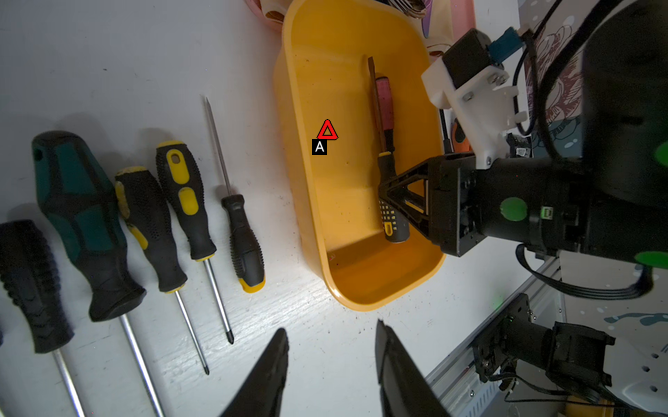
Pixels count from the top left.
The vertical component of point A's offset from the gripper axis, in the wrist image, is 42 mm up.
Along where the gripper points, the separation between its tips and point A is 192 mm.
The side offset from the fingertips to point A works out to 5 mm left.
